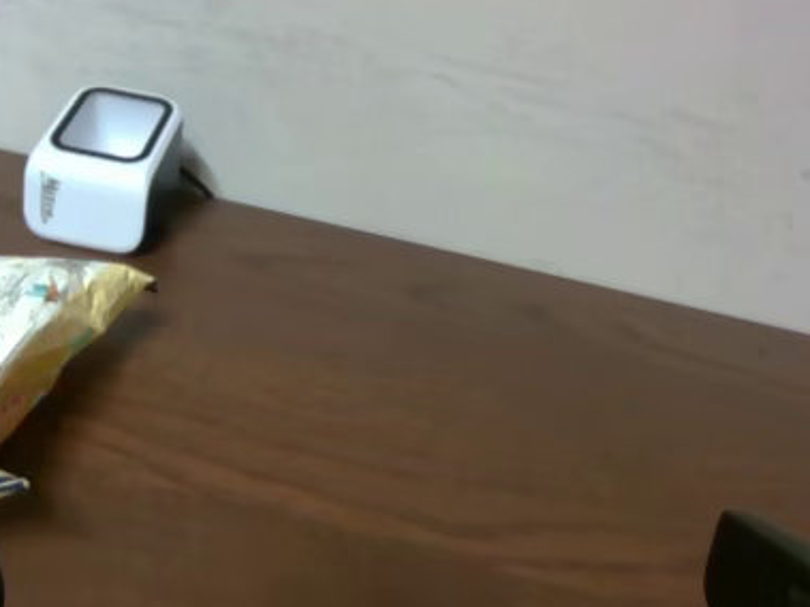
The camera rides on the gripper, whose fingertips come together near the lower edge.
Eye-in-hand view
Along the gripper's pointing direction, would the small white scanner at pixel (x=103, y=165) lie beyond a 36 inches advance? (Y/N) N
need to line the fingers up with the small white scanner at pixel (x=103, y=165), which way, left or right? left
